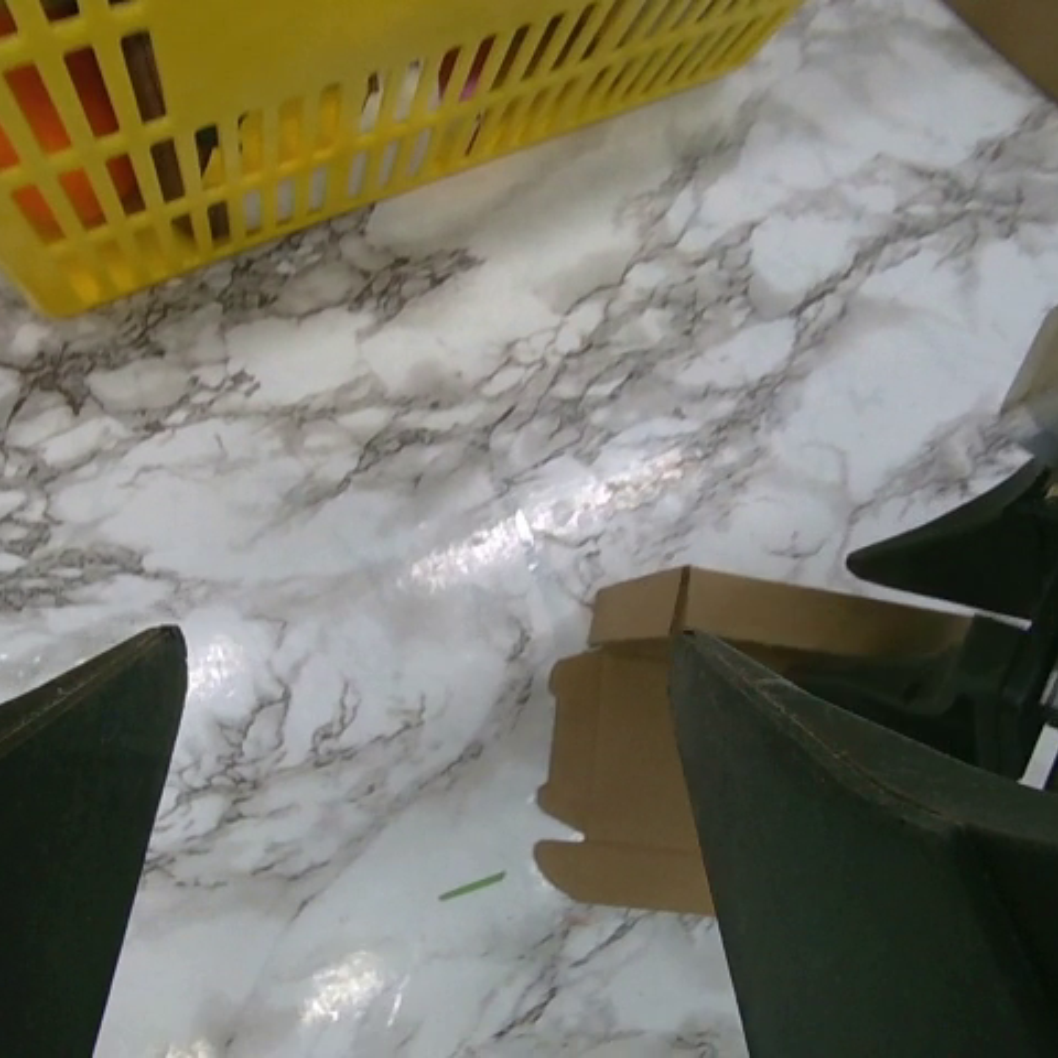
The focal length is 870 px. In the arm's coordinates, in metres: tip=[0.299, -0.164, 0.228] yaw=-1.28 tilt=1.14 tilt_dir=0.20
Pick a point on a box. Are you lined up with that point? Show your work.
Box: pixel (613, 783)
Where the gripper would land if lowered straight down: (338, 717)
Offset right in the image ~ 0.117 m
Offset up in the image ~ -0.027 m
Image right, in the arm's axes = (cos(yaw), sin(yaw)) = (cos(-1.28), sin(-1.28)) = (0.287, -0.958)
Image up, in the arm's axes = (-sin(yaw), cos(yaw)) = (0.958, 0.287)
Move = offset right * image right + offset up * image up = 0.117 * (0.287, -0.958) + (-0.027) * (0.958, 0.287) = (0.008, -0.120) m
New position = tip + move = (0.299, -0.164) + (0.008, -0.120) = (0.307, -0.284) m
Distance to move = sqrt(0.008**2 + (-0.120)**2) = 0.120 m
Lined up (within 0.02 m)? 0.120 >= 0.02, so no
